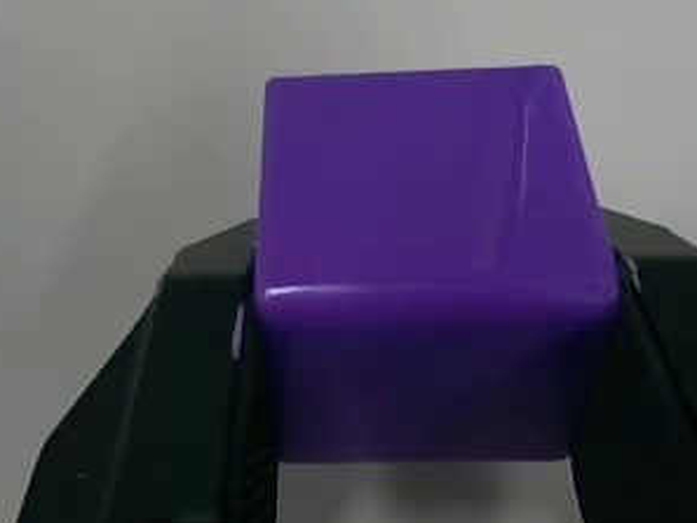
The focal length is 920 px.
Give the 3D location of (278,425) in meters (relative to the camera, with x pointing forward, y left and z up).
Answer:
(0.083, 0.006, -0.014)

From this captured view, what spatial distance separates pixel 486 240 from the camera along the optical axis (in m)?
0.07

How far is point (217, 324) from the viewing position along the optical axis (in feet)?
0.23

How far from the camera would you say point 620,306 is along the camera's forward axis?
0.07 meters

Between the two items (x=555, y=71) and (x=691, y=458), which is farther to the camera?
(x=555, y=71)

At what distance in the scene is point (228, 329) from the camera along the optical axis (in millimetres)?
69

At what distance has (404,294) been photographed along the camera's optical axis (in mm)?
71

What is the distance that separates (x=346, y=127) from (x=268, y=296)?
0.02 m

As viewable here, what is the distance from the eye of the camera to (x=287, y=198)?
7.9cm

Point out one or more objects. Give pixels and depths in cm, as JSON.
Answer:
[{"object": "purple block", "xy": [432, 252], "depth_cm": 7.4}]

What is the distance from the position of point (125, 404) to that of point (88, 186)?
79mm

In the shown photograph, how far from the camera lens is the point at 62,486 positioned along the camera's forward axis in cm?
6.2

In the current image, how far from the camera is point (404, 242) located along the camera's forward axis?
74 mm

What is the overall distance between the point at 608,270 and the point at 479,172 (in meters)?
0.01

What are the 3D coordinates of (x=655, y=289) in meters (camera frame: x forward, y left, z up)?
(0.072, -0.024, -0.002)
